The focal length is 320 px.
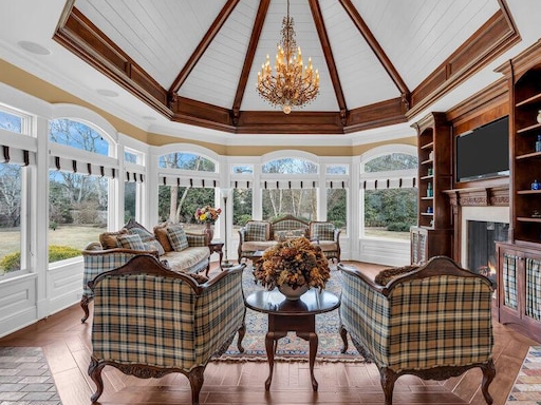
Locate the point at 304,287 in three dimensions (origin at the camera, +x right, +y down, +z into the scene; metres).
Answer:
(0.28, 0.67, 2.53)

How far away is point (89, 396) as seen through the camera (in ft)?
7.83

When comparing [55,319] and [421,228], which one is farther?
[421,228]

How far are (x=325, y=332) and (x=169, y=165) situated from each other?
5100 mm

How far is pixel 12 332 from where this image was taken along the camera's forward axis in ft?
11.7

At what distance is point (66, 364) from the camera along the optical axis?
2854mm

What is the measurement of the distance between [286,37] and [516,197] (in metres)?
3.55

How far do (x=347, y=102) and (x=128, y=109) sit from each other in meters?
4.30

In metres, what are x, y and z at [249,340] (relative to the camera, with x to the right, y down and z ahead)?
(-0.20, 1.39, 3.27)

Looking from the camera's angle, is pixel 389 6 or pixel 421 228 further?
pixel 421 228

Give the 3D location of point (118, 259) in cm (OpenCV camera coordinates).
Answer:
(-172, 66, 381)

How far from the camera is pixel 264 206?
792 cm

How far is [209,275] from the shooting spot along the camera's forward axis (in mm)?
5999

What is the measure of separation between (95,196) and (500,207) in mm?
5898

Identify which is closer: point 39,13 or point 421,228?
point 39,13

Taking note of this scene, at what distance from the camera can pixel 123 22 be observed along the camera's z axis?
13.6ft

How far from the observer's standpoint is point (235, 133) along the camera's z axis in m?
7.31

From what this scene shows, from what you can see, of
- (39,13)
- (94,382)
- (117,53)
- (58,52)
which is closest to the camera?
(94,382)

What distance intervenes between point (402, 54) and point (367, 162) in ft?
9.08

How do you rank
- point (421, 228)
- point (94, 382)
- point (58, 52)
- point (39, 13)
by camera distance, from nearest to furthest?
point (94, 382) → point (39, 13) → point (58, 52) → point (421, 228)

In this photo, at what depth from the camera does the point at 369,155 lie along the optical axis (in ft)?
23.9

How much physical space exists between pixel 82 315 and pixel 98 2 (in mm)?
3639

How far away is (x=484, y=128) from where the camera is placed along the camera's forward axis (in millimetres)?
4370
